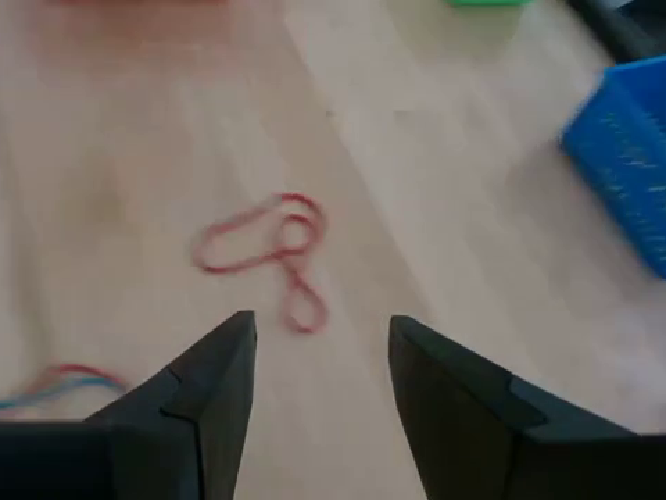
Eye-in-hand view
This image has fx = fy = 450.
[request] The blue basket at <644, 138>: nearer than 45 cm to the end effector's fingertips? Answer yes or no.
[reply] Yes.
